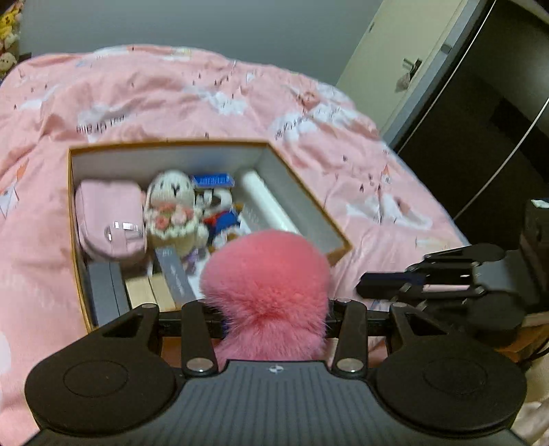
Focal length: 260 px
For the log: distance between the point at (132,147) and the fluffy pink plush toy seen at (268,284)?
A: 0.448 meters B: 0.264 meters
B
Give the depth of the orange cardboard box seen at (302,182) relative to the camera.
A: 0.143 meters B: 0.226 meters C: 0.357 meters
C
Please give distance of the point at (337,37) from the orange cardboard box seen at (302,182).
A: 0.816 meters B: 1.719 meters C: 1.184 meters D: 2.496 meters
D
For this image, determine the depth of the point at (337,37).
A: 12.662 meters B: 1.957 meters C: 3.646 meters D: 6.795 meters
B
Which one's further back, the fluffy pink plush toy seen at (268,284) or the dark cabinet seen at (480,120)?
A: the dark cabinet B: the fluffy pink plush toy
A
Quick one: depth of the pink printed bedcover seen at (172,96)?
A: 0.205 meters B: 0.562 meters C: 0.340 meters D: 0.930 meters
B
Kindly provide the distance between the point at (137,426) and the pink printed bedcover seen at (172,96).
A: 1.732 meters B: 1.098 meters C: 0.696 meters D: 2.733 meters
C
I want to know how far the pink pouch seen at (110,216) is from the camera.
A: 0.242 meters B: 0.115 meters C: 1.069 meters D: 0.509 meters
A
